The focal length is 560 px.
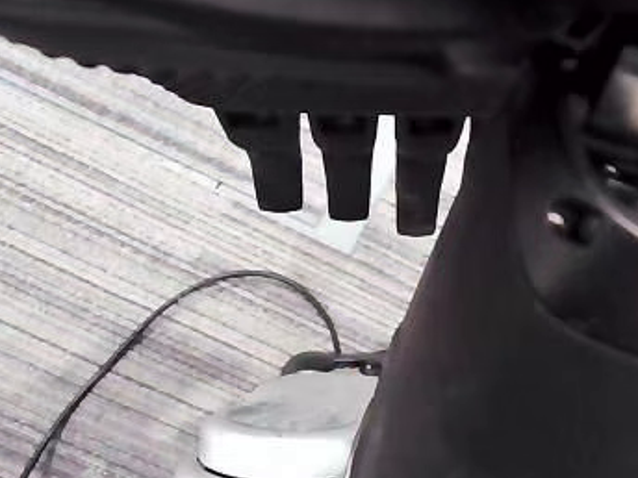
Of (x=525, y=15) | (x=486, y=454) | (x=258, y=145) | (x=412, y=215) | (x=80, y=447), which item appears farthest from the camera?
(x=80, y=447)

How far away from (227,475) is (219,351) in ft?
1.17

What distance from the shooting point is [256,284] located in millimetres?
628

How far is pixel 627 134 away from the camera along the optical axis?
0.05m

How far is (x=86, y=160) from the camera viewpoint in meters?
0.65

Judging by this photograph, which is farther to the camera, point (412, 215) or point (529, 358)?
point (412, 215)

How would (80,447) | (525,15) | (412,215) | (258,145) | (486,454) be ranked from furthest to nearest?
(80,447) > (412,215) > (258,145) > (486,454) > (525,15)

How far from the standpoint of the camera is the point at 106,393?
0.61m

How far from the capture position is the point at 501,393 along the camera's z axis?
0.222 ft

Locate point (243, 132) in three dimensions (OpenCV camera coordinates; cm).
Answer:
(-1.5, -2.1, 11.4)

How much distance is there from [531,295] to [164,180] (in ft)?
2.04

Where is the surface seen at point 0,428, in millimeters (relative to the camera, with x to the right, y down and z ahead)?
(-309, 188, 611)

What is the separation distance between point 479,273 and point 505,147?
0.02m

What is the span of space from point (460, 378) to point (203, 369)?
1.880ft

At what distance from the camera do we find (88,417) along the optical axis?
0.61 metres

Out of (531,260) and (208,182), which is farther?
(208,182)

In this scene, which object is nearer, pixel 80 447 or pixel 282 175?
pixel 282 175

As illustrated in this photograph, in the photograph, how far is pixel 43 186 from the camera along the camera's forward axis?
646 mm

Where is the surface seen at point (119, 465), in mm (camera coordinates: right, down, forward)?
(-195, 229, 603)

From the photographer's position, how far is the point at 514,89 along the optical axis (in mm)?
59

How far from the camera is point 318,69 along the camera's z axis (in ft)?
0.20

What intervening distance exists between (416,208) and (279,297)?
49.3 centimetres

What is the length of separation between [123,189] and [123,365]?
188 millimetres
